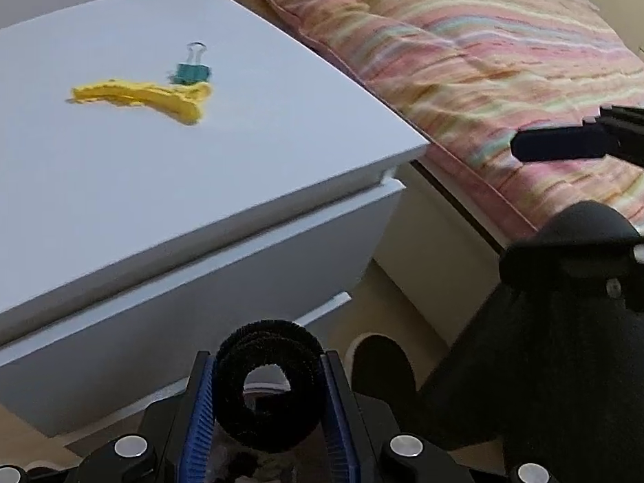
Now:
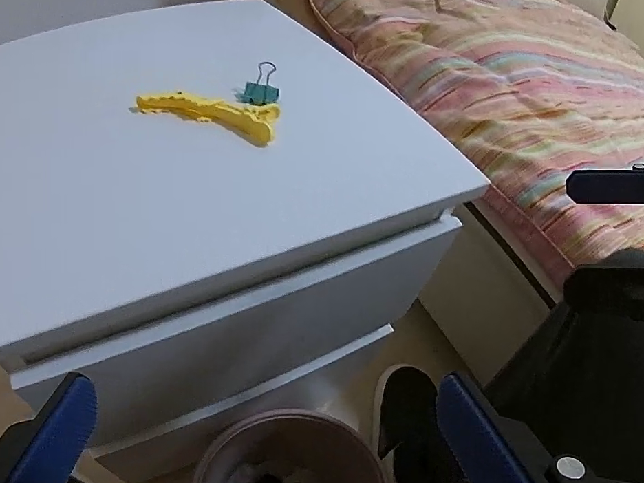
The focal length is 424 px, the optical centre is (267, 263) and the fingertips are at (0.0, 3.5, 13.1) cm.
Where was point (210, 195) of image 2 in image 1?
[142, 175]
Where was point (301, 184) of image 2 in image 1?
[231, 157]
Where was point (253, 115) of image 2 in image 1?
[183, 95]
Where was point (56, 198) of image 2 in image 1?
out of view
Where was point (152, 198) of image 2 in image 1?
[87, 183]
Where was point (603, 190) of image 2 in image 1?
[551, 147]
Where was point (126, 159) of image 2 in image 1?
[62, 149]
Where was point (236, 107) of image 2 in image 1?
[166, 89]
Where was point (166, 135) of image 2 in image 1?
[102, 122]
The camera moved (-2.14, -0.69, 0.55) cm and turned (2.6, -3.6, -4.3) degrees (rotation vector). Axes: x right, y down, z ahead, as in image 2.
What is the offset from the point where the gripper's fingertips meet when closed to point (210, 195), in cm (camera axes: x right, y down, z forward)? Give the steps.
In image 1: (142, 175)
Lens distortion: too large to triangulate
Depth ≈ 24.0 cm
Right of the camera = (x − centre x) × depth / focal length = (210 − 267) × 24.0 / 424 = -3.2 cm
Down from the camera = (y − centre y) × depth / focal length = (195 − 263) × 24.0 / 424 = -3.8 cm
Offset = (right, down, depth) − fingertips = (-3.2, -3.8, 24.0) − (0.0, 3.5, 13.1) = (-3.2, -7.3, 10.9) cm
Is that point where the fingertips would close? no
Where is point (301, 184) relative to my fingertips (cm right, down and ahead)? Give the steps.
In image 1: (231, 157)
Lens distortion: small
Without the rotation = (231, 157) rotated by (-2.6, 3.6, 4.3) degrees = (265, 176)
Parallax in x = 265 − 301 = -36 px
Pixels from centre = 265 − 267 = -2 px
Depth = (focal length × move right − pixels from centre × move ahead) / parallax = (424 × (-2.14) − (-2) × 0.55) / (-36) = (-907.36 − (-1.1)) / (-36) = -906.26 / (-36) = 25.2 cm
Right of the camera = (x − centre x) × depth / focal length = (301 − 267) × 25.2 / 424 = 2.0 cm
Down from the camera = (y − centre y) × depth / focal length = (184 − 263) × 25.2 / 424 = -4.7 cm
Offset = (right, down, depth) − fingertips = (2.0, -4.7, 25.2) − (0.0, 3.5, 13.1) = (2.0, -8.2, 12.1) cm
Is that point where the fingertips would close? no
